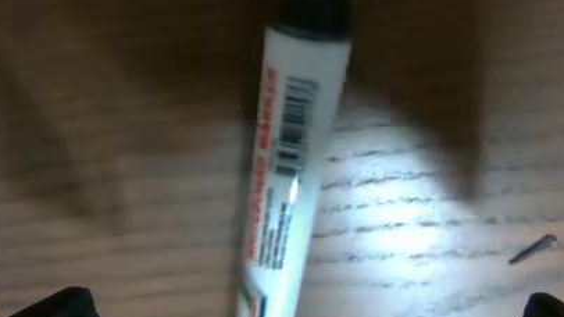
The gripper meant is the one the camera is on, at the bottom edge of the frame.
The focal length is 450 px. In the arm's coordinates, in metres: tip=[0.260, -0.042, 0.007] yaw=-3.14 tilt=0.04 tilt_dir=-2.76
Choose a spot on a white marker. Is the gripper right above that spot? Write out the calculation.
White marker: at (291, 182)
Where the gripper would land: (300, 286)
Error right in the picture ≈ -0.002 m
Error up in the picture ≈ 0.028 m
Picture right, in the arm's axes = (cos(yaw), sin(yaw)) = (cos(-3.14), sin(-3.14)) = (-1.000, -0.002)
Picture up, in the arm's axes = (-sin(yaw), cos(yaw)) = (0.002, -1.000)
Move = error right × picture right + error up × picture up = -0.002 × (-1.000, -0.002) + 0.028 × (0.002, -1.000) = (0.002, -0.028) m
New position = tip + move = (0.260, -0.042) + (0.002, -0.028) = (0.262, -0.070) m
Distance to move = √(0.002² + (-0.028)²) = 0.028 m
Lined up (within 0.02 m)? 0.028 ≥ 0.02, so no
